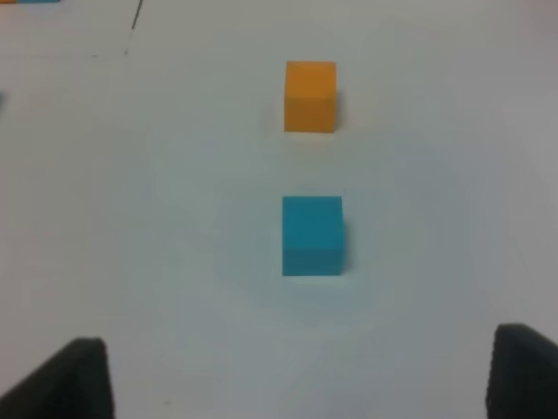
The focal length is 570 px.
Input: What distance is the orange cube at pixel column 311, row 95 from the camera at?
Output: around 0.443 m
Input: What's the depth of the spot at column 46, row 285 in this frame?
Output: around 0.385 m
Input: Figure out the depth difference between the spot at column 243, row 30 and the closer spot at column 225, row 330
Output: around 0.178 m
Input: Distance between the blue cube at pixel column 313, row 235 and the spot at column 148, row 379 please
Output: around 0.134 m
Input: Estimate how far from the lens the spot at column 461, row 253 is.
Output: around 0.405 m
